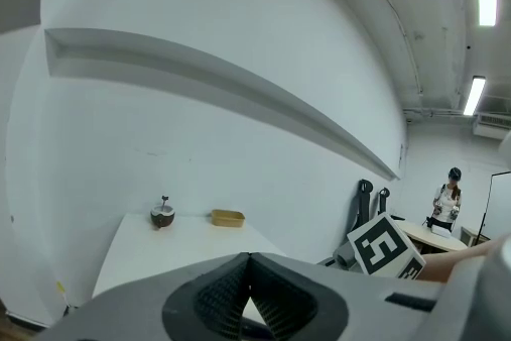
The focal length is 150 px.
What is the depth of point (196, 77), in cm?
66.7
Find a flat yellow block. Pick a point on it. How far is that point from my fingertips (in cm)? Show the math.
Where the fingertips would meet: at (259, 248), depth ≈ 11.0 cm
Flat yellow block: at (227, 219), depth ≈ 73.9 cm
Forward = object depth − fingertip depth = 73.9 − 11.0 = 62.9 cm
Right of the fingertips ≈ -11.5 cm
Down from the fingertips ≈ 15.0 cm
Distance = √(forward² + right² + down²) = √(62.9² + (-11.5)² + 15.0²) = 65.7 cm
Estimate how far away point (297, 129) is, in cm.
106.4
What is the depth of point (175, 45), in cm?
47.9
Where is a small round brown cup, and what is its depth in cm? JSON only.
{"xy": [163, 215], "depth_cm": 56.7}
